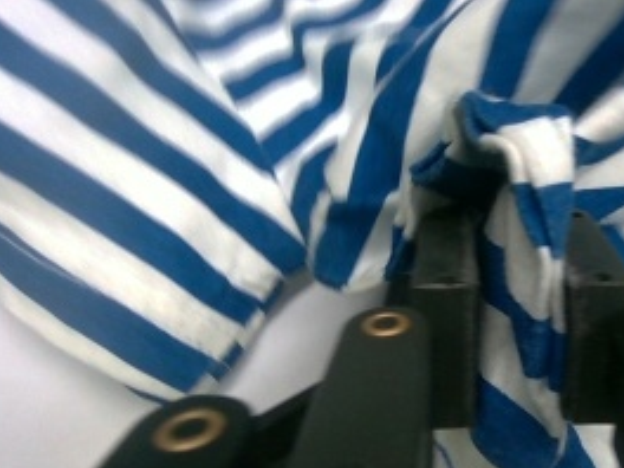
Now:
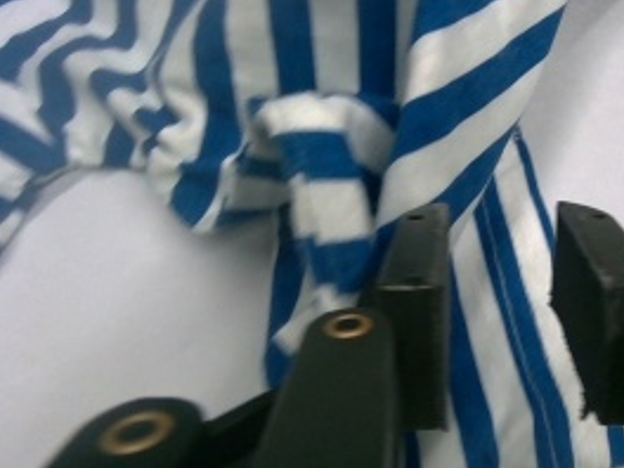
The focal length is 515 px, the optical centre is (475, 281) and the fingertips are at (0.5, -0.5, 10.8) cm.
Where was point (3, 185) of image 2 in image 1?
[254, 286]
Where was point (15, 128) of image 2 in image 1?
[271, 224]
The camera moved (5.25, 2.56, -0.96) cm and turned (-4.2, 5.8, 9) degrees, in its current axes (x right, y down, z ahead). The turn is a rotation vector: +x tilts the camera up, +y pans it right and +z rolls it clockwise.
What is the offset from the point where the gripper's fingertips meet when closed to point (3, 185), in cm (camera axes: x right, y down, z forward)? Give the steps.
Match in image 1: (254, 286)
Lens distortion: small
With the camera's turn undone = (254, 286) rotated by (4.2, -5.8, -9) degrees = (190, 288)
Shift in x = 190 - 3 = 187 px
Pixels from centre = 190 - 475 = -285 px
Depth = (focal length × move right - pixels from centre × move ahead) / shift = (515 × 5.25 - (-285) × (-0.96)) / 187 = (2703.75 - 273.6) / 187 = 2430.15 / 187 = 13.0 cm
Right of the camera = (x - centre x) × depth / focal length = (3 - 475) × 13.0 / 515 = -11.9 cm
Down from the camera = (y - centre y) × depth / focal length = (185 - 281) × 13.0 / 515 = -2.4 cm
From the fingertips = (right, down, depth) - fingertips = (-11.9, -2.4, 13.0) - (0.5, -0.5, 10.8) = (-12.4, -1.9, 2.2) cm
Between the fingers? no
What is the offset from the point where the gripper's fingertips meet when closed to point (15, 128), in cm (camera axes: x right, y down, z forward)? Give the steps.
Match in image 1: (271, 224)
Lens distortion: small
With the camera's turn undone = (271, 224) rotated by (4.2, -5.8, -9) degrees = (196, 221)
Shift in x = 196 - 15 = 181 px
Pixels from centre = 196 - 475 = -279 px
Depth = (focal length × move right - pixels from centre × move ahead) / shift = (515 × 5.25 - (-279) × (-0.96)) / 181 = (2703.75 - 267.84) / 181 = 2435.91 / 181 = 13.5 cm
Right of the camera = (x - centre x) × depth / focal length = (15 - 475) × 13.5 / 515 = -12.1 cm
Down from the camera = (y - centre y) × depth / focal length = (128 - 281) × 13.5 / 515 = -4.0 cm
From the fingertips = (right, down, depth) - fingertips = (-12.1, -4.0, 13.5) - (0.5, -0.5, 10.8) = (-12.6, -3.5, 2.7) cm
Between the fingers? no
